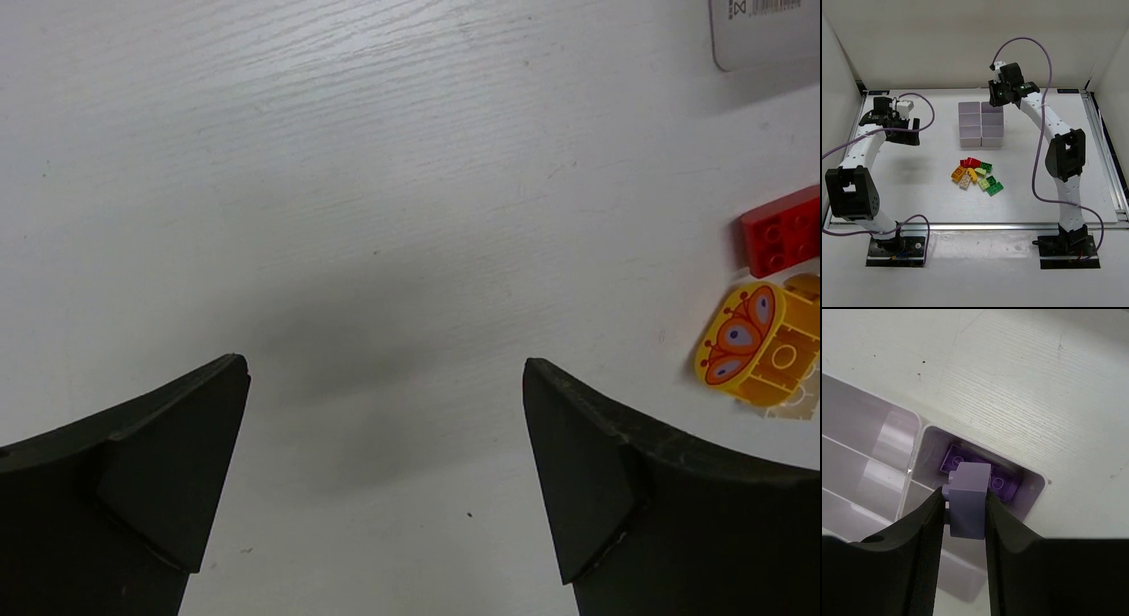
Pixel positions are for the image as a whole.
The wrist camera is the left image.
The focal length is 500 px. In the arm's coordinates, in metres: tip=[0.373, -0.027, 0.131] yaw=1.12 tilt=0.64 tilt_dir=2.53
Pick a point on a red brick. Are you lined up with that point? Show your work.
Red brick: pixel (784, 232)
Going straight down, the gripper lands at: (366, 286)
Offset right in the image: about 0.216 m
Offset up in the image: about 0.029 m
Image right, in the arm's axes = (cos(yaw), sin(yaw)) = (cos(1.12), sin(1.12)) = (0.436, 0.900)
Image up, in the arm's axes = (-sin(yaw), cos(yaw)) = (-0.900, 0.436)
Move = offset right * image right + offset up * image up = 0.216 * (0.436, 0.900) + 0.029 * (-0.900, 0.436) = (0.068, 0.207) m
Target = tip + move = (0.373, -0.027) + (0.068, 0.207) = (0.441, 0.180) m
Distance to move = sqrt(0.068^2 + 0.207^2) = 0.218 m
Lined up (within 0.02 m)? 0.218 >= 0.02, so no
